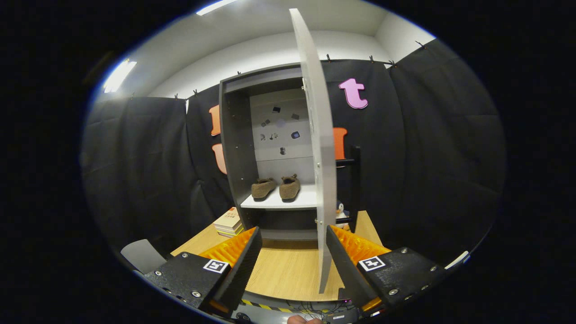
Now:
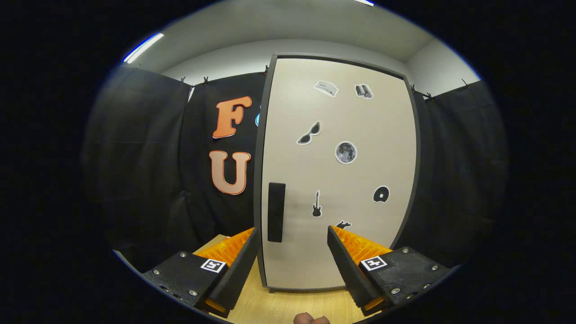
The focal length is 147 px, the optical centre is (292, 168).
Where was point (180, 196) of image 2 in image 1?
[197, 186]
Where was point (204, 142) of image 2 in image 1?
[207, 140]
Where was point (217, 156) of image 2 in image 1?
[218, 148]
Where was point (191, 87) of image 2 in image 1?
[186, 100]
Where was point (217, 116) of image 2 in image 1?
[211, 119]
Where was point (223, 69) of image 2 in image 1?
[208, 78]
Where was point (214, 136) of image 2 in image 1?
[212, 134]
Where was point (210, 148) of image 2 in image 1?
[212, 143]
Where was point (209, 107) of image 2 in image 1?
[203, 113]
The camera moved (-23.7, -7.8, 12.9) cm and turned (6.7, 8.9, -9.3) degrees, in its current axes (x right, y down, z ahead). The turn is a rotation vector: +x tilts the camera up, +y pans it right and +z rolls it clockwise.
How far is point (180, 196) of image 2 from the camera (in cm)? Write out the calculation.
In image 1: (197, 186)
Lens distortion: too large to triangulate
Estimated depth ≈ 79.1 cm
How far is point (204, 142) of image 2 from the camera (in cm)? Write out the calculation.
In image 1: (207, 140)
Lens distortion: too large to triangulate
Estimated depth ≈ 84.3 cm
